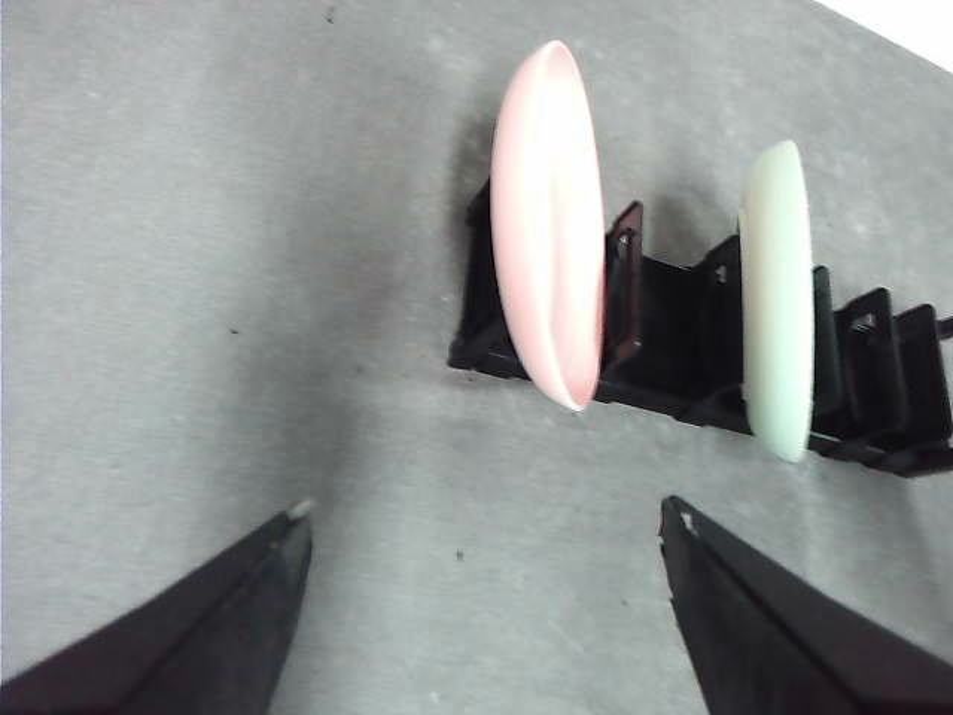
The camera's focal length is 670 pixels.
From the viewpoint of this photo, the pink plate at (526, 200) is 304 mm away.
